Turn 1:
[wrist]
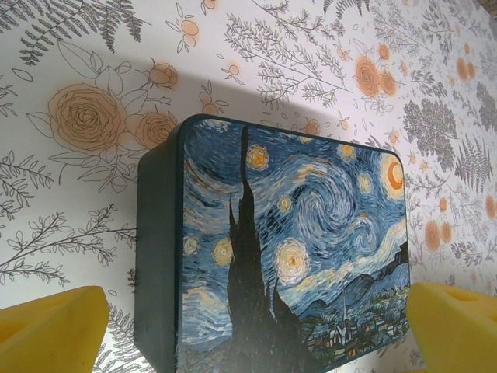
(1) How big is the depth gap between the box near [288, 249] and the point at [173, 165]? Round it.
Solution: About 0.03 m.
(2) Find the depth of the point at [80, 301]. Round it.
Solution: About 0.08 m.
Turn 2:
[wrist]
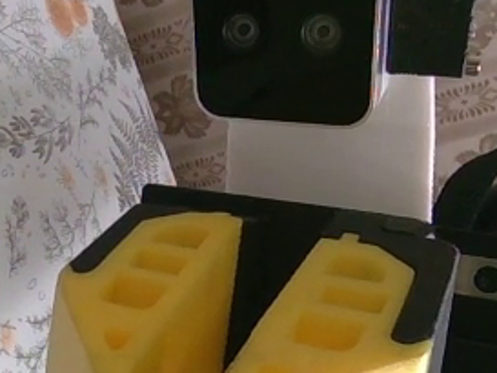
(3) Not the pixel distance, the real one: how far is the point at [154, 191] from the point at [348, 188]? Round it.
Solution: About 0.05 m.
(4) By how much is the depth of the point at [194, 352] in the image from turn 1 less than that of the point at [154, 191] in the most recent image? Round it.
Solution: 0.06 m.
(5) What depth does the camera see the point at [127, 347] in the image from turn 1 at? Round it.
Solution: About 0.17 m.
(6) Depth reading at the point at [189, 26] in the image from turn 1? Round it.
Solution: About 0.22 m.
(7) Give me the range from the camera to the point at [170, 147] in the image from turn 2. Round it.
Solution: About 0.75 m.
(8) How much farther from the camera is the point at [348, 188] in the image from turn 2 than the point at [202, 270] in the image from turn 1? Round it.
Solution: 0.06 m.
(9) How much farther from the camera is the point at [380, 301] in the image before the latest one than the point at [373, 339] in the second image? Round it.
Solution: 0.08 m.
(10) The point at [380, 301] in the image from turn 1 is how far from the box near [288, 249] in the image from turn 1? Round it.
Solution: About 0.09 m.
